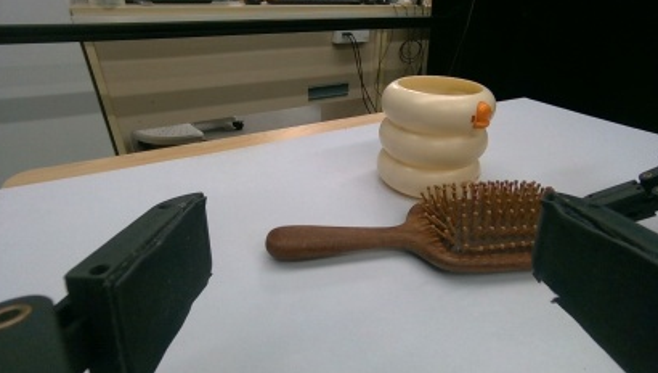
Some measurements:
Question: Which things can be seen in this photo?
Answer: Hairbrush, cream ringed container, white-topped table, dark gripper jaws, cables

Question: When you look at this photo, can you tell me which of the two, the brush seen at [440, 233] or the spot at [39, 55], is positioned farther away from the camera that took it?
Answer: The spot at [39, 55]

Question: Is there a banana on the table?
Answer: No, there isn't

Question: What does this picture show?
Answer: A wooden hairbrush lies on a white-topped table in front of a cream, ring-shaped container with a small orange detail, framed by dark gripper jaws.

Question: Give the depth of the spot at [495, 332] relative to the camera.
Answer: ~199 mm

Question: What is the depth value of the spot at [334, 98]?
Answer: ~1639 mm

Question: depth of the holder seen at [434, 132]
Answer: ~293 mm

